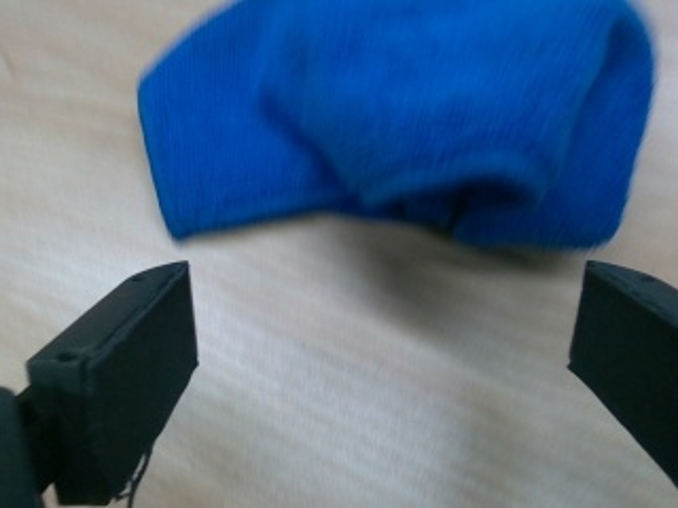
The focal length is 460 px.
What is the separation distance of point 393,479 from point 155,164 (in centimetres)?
16.0

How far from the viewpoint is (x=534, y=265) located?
7.45 inches

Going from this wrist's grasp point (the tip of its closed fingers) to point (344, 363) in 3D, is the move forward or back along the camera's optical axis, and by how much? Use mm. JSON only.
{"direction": "forward", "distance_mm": 61}

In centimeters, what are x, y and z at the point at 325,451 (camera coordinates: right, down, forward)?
(-0.5, 7.0, 16.2)

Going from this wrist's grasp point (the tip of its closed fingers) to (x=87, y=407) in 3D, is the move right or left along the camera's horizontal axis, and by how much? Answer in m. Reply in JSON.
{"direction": "left", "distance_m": 0.045}

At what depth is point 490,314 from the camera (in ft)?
0.589

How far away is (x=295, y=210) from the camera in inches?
7.74

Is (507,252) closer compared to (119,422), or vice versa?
(119,422)

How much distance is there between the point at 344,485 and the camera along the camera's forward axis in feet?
0.522

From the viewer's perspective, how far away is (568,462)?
0.159 meters

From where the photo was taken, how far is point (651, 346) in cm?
7.6

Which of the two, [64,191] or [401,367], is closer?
[401,367]

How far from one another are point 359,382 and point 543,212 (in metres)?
0.091

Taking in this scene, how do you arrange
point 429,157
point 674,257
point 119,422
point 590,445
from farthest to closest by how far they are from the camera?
point 674,257 > point 590,445 > point 429,157 > point 119,422

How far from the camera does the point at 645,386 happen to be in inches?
3.05

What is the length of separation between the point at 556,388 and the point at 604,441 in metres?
0.023

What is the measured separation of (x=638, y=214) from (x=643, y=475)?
10.2 cm

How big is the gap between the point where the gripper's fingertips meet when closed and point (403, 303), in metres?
0.072

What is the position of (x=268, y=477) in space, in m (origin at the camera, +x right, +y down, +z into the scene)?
(-0.025, 0.078, 0.160)

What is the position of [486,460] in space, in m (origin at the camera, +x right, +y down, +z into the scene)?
(0.051, 0.072, 0.159)

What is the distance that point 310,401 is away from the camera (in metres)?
0.169

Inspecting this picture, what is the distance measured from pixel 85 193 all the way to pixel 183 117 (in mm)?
56

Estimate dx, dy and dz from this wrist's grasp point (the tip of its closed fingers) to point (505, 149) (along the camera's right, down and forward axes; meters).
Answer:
(0.036, -0.036, 0.015)

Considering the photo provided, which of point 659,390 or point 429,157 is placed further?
point 429,157

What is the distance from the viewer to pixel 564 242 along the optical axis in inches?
6.82

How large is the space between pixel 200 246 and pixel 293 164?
53 millimetres

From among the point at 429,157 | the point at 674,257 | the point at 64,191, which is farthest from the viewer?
the point at 64,191
